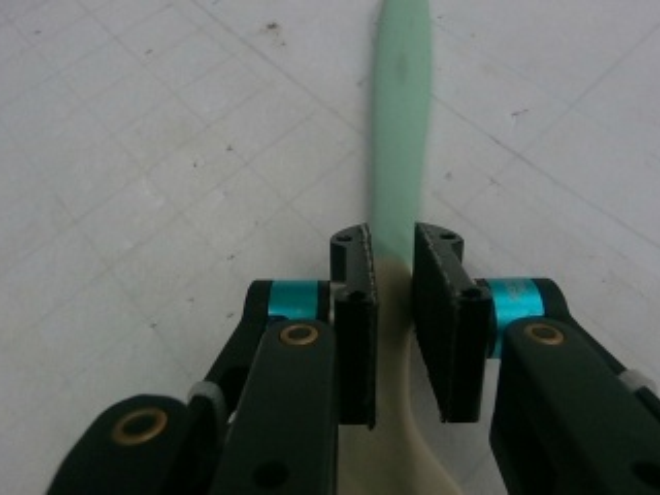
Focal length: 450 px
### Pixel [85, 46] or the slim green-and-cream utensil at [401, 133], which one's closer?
The slim green-and-cream utensil at [401, 133] is closer.

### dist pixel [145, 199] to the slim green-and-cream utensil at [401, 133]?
I get 7.6 cm.

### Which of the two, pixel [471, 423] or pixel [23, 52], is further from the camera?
Farther: pixel [23, 52]

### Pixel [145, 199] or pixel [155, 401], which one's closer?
Pixel [155, 401], it seems.

